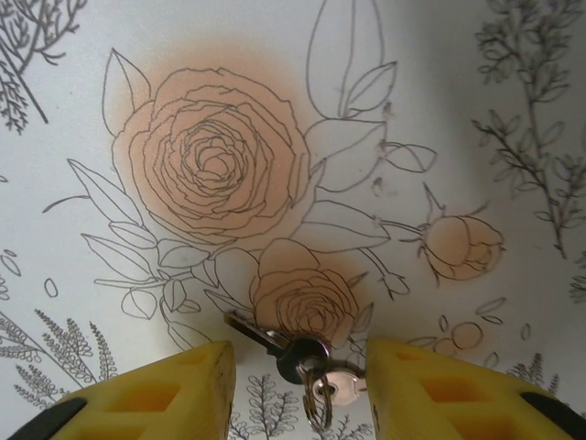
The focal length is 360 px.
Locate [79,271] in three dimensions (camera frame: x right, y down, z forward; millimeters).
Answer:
(-52, 13, 86)

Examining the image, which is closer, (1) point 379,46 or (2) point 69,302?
(1) point 379,46

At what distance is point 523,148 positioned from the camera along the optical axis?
0.072 m

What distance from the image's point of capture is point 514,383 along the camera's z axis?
0.066m

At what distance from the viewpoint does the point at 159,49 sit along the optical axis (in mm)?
66

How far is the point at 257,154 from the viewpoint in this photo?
73mm

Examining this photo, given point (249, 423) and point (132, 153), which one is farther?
point (249, 423)

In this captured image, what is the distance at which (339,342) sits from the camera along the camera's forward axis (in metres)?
0.093

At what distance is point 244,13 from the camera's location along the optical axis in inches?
2.48

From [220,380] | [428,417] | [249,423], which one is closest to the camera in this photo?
[428,417]

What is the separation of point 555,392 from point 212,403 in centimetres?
9.4

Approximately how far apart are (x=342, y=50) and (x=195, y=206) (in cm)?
4.3

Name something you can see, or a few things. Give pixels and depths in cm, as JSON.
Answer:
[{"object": "key", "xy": [289, 352], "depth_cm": 9.3}, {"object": "tabletop", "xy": [476, 101], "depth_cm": 6.8}]

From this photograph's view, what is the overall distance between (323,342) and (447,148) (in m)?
0.056

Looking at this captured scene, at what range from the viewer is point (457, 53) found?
6.5cm

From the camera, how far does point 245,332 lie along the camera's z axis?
0.300 feet

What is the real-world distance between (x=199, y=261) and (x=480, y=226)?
6.4 cm

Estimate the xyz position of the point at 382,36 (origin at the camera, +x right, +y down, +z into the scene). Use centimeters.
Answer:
(1.6, -3.3, 6.4)
